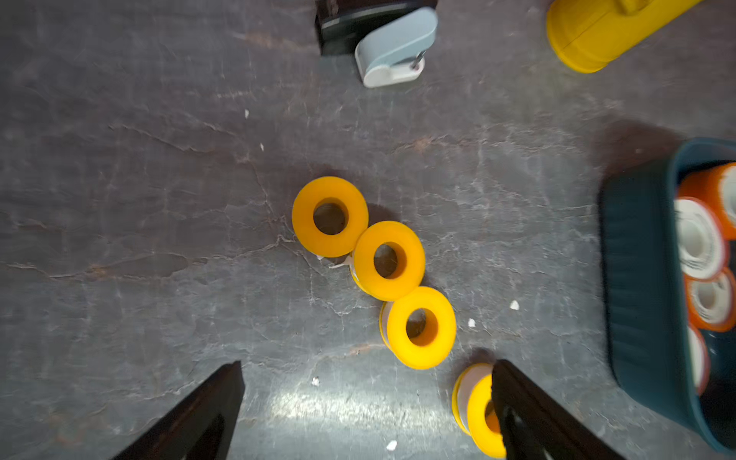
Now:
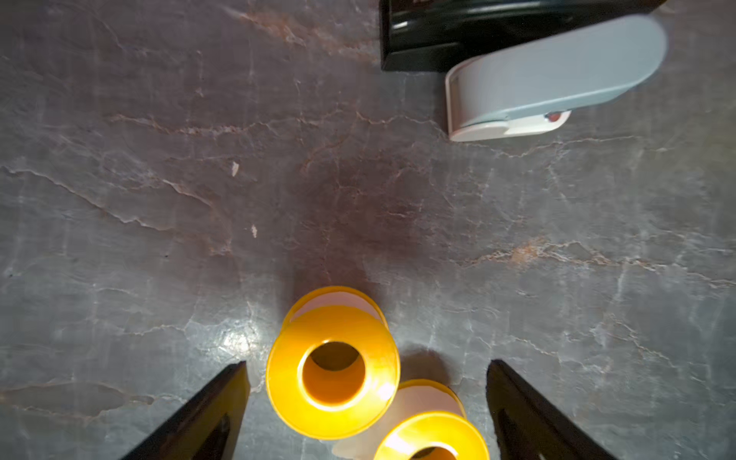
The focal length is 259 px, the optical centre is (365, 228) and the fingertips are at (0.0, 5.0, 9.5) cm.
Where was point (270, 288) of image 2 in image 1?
[276, 179]
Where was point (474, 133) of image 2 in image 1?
[374, 75]
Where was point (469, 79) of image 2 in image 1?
[364, 47]
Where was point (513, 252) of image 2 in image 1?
[414, 143]
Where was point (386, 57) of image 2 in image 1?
[322, 47]
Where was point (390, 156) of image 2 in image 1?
[334, 99]
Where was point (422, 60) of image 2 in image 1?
[341, 47]
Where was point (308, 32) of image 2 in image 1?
[278, 42]
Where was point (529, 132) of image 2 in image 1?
[406, 77]
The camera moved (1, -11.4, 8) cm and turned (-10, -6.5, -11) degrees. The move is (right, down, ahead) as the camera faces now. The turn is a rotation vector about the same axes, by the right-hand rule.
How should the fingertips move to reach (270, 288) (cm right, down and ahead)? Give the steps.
Same point in image 1: (276, 179)
Lens distortion: small
Without the rotation = (276, 179) rotated by (10, 6.5, 11) degrees = (319, 119)
Disparity in y = 119 - 288 = -169 px
Pixels from centre = 119 - 228 = -109 px
Depth = (focal length × move down - pixels from centre × move ahead) / disparity = (259 × (-11.4) - (-109) × 8) / (-169) = (-2952.6 - (-872)) / (-169) = -2080.6 / (-169) = 12.3 cm
Right of the camera = (x - centre x) × depth / focal length = (270 - 365) × 12.3 / 259 = -4.5 cm
Down from the camera = (y - centre y) × depth / focal length = (288 - 228) × 12.3 / 259 = 2.8 cm
From the fingertips = (right, down, depth) - fingertips = (-4.5, 2.8, 12.3) - (0.0, 5.0, 9.5) = (-4.5, -2.2, 2.8) cm
Between the fingers? no
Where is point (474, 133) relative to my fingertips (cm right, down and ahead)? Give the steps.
Same point in image 1: (374, 75)
Lens distortion: small, but non-square pixels can throw off triangulation
Depth ≈ 11.5 cm
Right of the camera ≈ 4.9 cm
Down from the camera ≈ -4.0 cm
From the fingertips = (right, down, depth) - fingertips = (4.9, -4.0, 11.5) - (0.0, 5.0, 9.5) = (4.9, -9.0, 2.0) cm
Between the fingers? no
